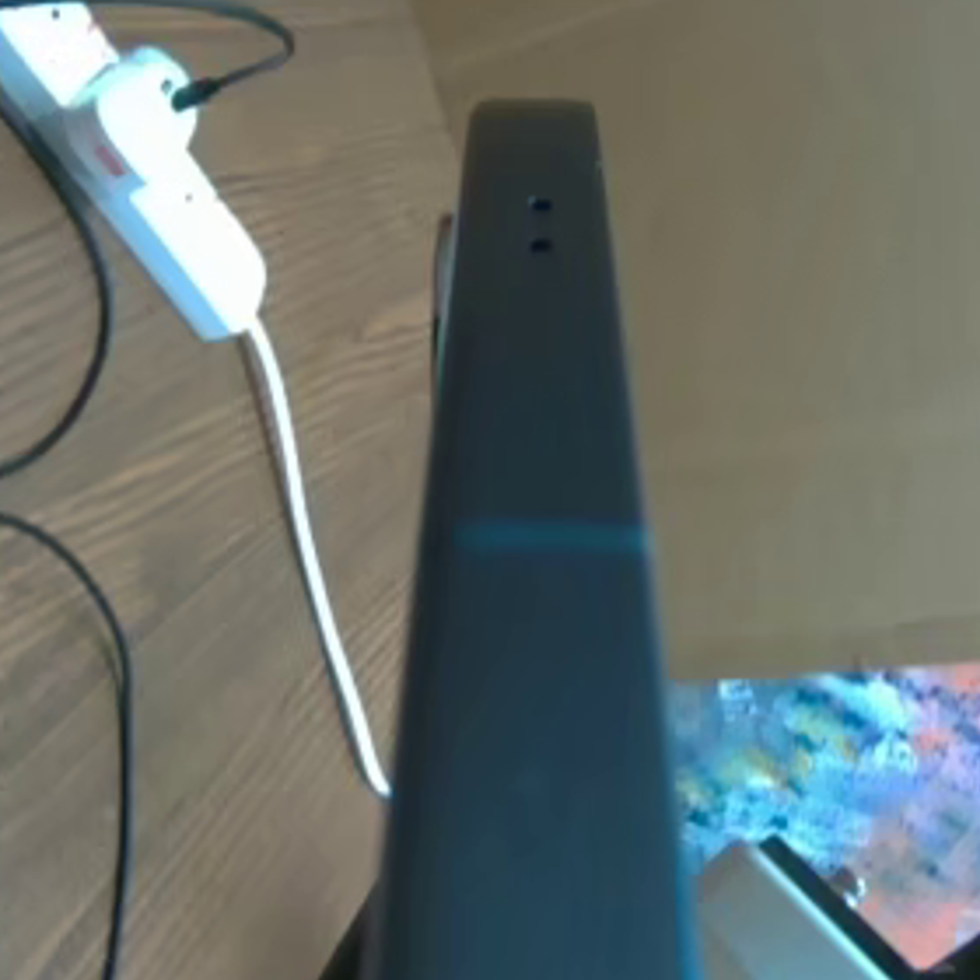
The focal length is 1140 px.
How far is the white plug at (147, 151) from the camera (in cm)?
57.3
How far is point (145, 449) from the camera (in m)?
0.581
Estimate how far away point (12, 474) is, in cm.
50.3
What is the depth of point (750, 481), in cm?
99.0
